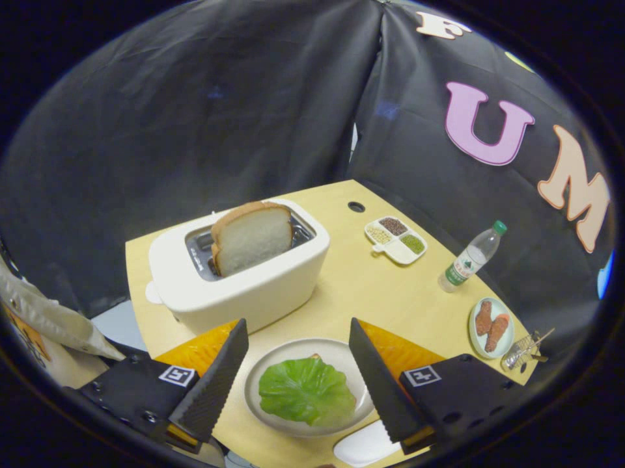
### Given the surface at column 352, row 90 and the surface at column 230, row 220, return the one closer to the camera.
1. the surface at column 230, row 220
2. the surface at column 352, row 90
1

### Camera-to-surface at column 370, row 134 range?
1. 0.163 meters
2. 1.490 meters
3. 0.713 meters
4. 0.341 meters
3

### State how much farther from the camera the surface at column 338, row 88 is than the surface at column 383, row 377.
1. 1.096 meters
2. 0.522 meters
2

